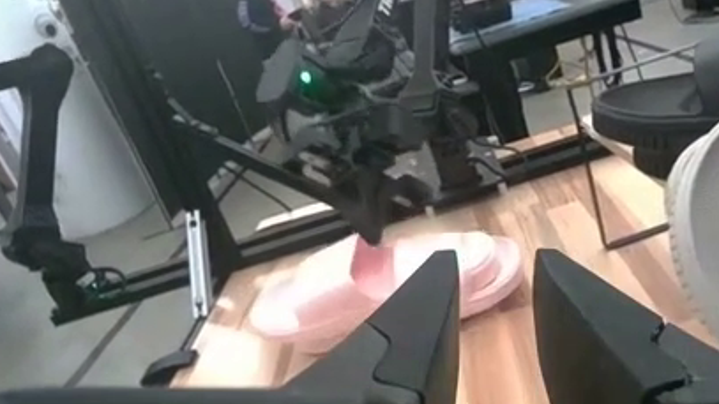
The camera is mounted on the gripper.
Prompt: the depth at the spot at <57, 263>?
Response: The depth is 88.4 centimeters.

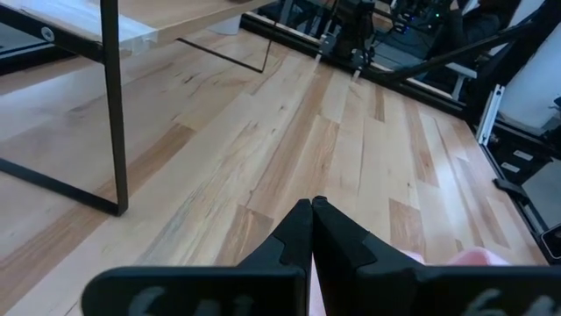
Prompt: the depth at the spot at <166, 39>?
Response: The depth is 19.6 centimeters.

